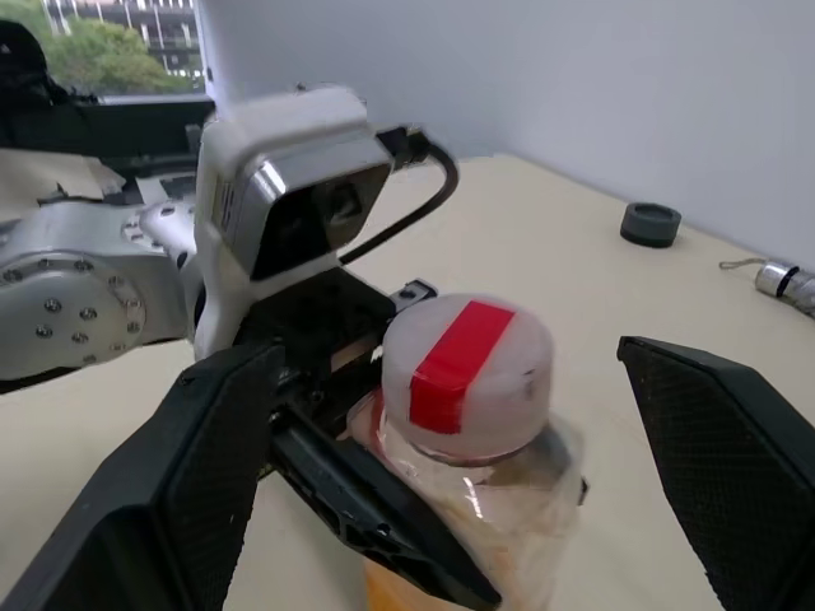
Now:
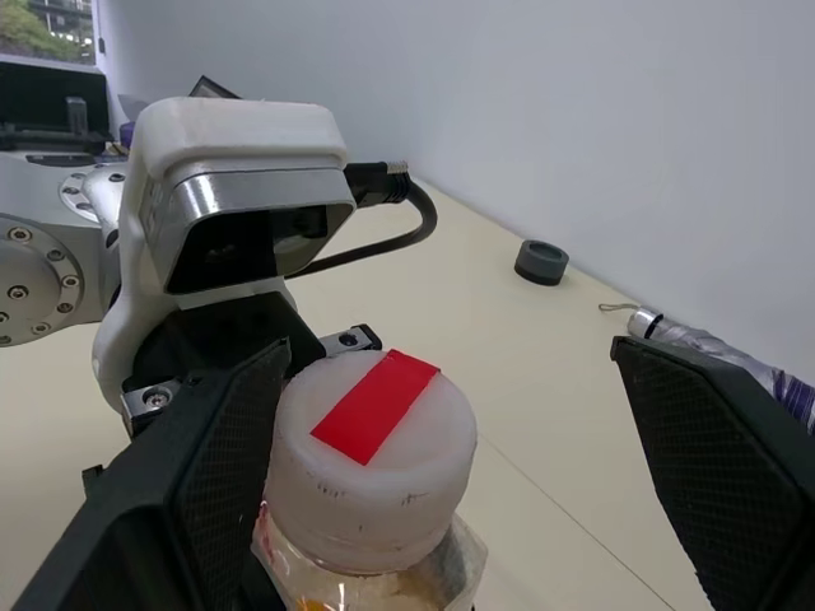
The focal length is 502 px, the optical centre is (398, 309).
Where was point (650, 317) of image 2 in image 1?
[782, 271]
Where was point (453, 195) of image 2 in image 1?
[550, 167]
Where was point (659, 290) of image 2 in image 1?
[791, 241]
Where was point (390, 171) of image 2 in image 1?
moved
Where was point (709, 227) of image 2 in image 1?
out of view
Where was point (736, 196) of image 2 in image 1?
out of view
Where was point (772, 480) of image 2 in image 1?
on the gripper
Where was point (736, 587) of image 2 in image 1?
on the gripper
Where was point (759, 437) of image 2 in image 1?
on the gripper
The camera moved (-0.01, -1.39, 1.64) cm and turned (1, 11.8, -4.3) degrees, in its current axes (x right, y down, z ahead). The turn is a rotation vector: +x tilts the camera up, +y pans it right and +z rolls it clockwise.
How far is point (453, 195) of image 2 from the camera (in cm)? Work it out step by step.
Match in image 1: (550, 167)
Lens distortion: small
Corrected for the turn = (550, 167) rotated by (-1, -11.8, 4.3) degrees = (451, 190)
Disparity in y = 190 - 195 = -5 px, too small to triangulate
Depth by eye ~ 81.5 cm
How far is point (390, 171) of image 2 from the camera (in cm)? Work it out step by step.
Match in image 1: it moved, so can't triangulate
Depth by eye ~ 14.2 cm
